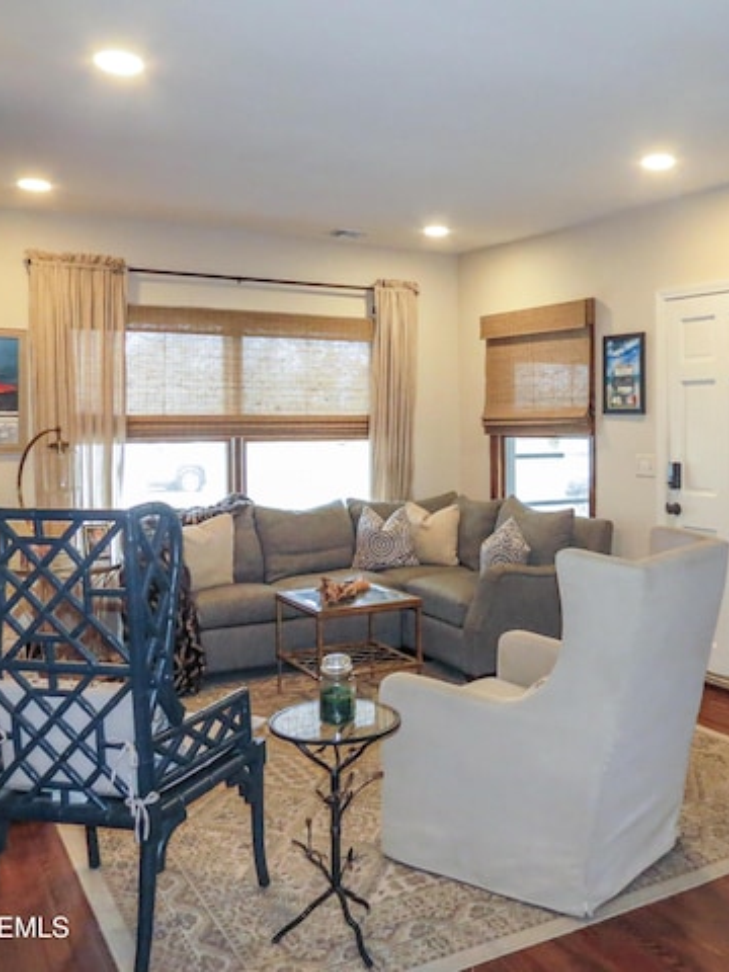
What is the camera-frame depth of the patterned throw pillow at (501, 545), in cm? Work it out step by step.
Edges: (512, 517), (482, 573)
Actual size across the view ≈ 35.7 cm
Size in pixels = sqrt((512 - 482)^2 + (573 - 517)^2) = 64 px
Focal length ≈ 940 px
Depth = focal length * actual size / size in pixels = 940 * 35.7 / 64 = 524.3 cm
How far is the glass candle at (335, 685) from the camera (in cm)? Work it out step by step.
Edges: (337, 652), (337, 727)
Actual size across the view ≈ 19.3 cm
Size in pixels = 727 - 652 = 75 px
Depth = focal length * actual size / size in pixels = 940 * 19.3 / 75 = 241.9 cm
